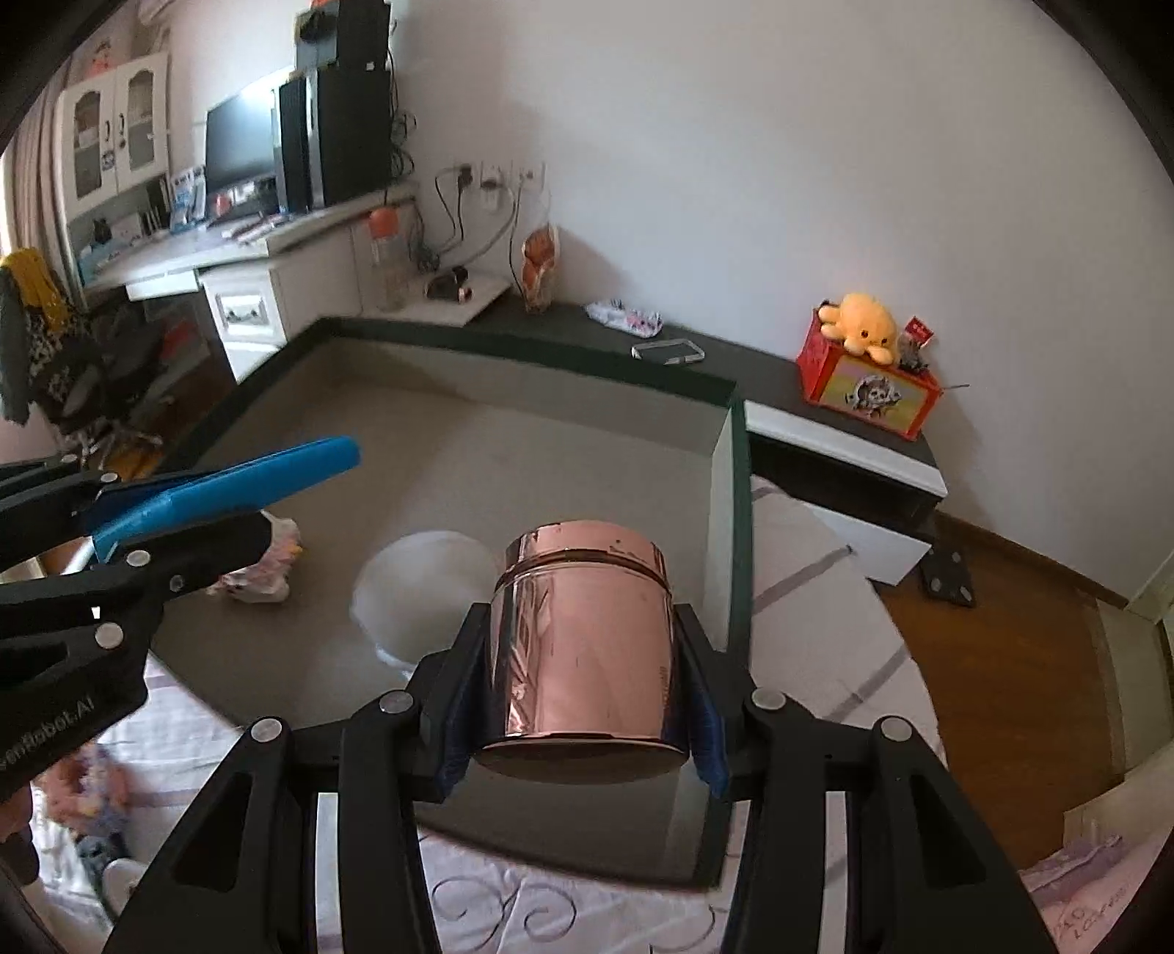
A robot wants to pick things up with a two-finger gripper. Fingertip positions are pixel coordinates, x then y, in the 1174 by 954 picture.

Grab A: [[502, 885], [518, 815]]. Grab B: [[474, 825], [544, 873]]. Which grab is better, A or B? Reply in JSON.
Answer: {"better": "A", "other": "too_narrow"}

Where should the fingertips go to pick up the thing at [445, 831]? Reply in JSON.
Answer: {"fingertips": [[495, 885], [520, 813]]}

